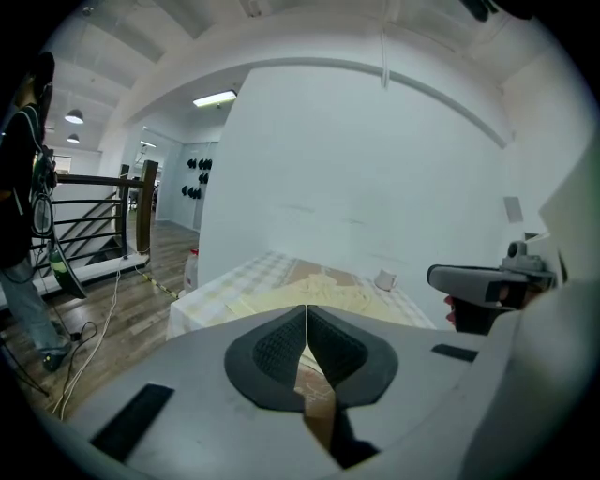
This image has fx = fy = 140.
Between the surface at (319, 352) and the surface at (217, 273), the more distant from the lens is the surface at (217, 273).
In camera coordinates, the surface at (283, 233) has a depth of 80.7 centimetres.
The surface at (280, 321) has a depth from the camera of 8.9 centimetres.
